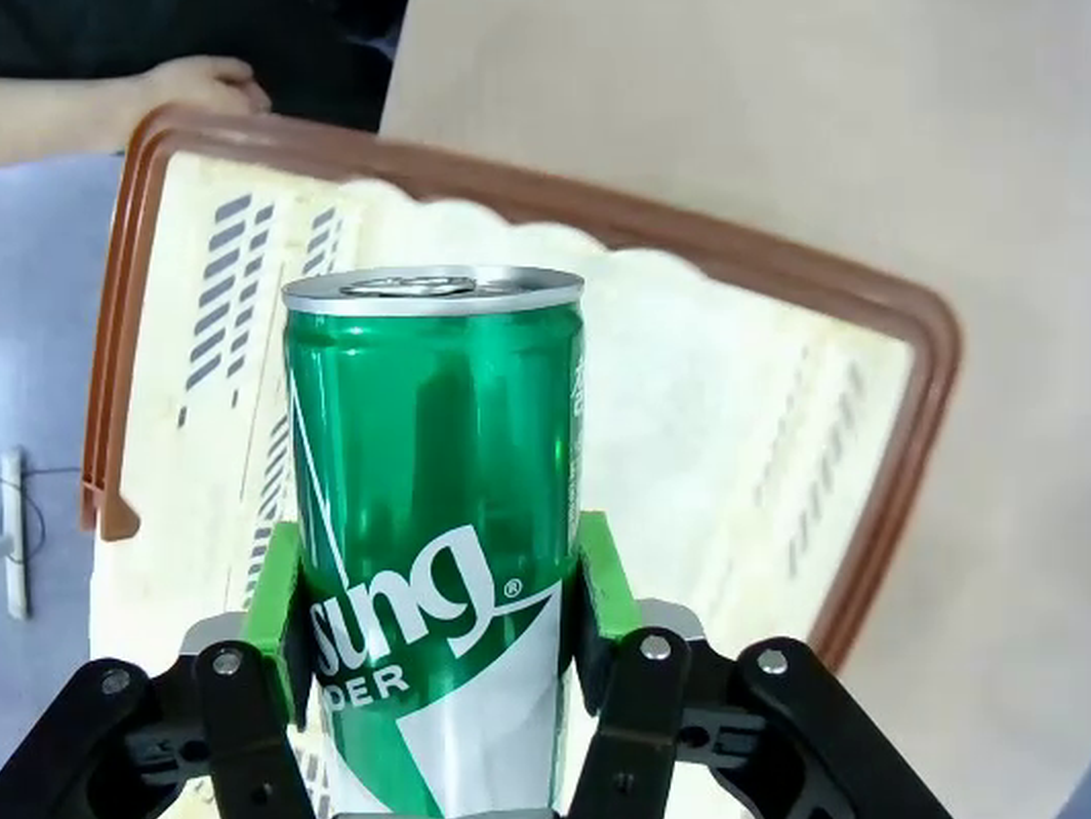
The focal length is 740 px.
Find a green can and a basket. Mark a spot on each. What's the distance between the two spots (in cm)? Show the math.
Green can: at (433, 374), depth ~ 10.6 cm
Basket: at (770, 378), depth ~ 36.4 cm
Difference across the image ~ 17.3 cm
Depth difference = 36.4 - 10.6 = 25.8 cm
Total distance = sqrt(difference across the image**2 + depth difference**2) = sqrt(17.3**2 + 25.8**2) = 31.1 cm
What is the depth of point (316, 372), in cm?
11.1
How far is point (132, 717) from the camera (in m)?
0.089
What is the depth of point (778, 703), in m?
0.087
